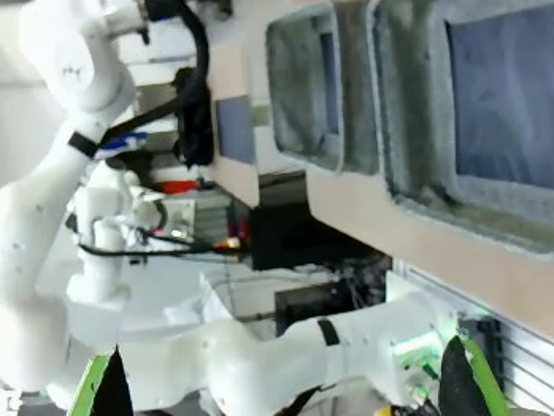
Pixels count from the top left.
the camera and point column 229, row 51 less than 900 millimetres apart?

no

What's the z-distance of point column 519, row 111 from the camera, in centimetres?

49 centimetres

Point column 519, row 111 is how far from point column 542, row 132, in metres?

0.03 metres

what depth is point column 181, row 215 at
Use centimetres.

239 centimetres

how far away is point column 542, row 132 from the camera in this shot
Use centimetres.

47 centimetres

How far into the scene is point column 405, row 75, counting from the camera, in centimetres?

60 centimetres

